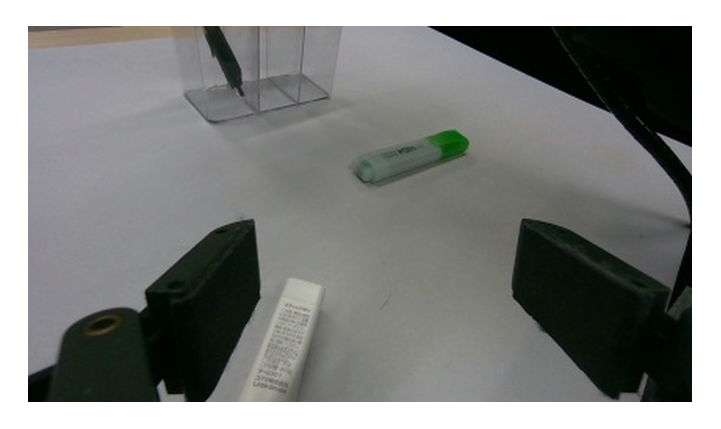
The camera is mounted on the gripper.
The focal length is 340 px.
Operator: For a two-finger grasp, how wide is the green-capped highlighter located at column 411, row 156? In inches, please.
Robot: Approximately 0.9 in.
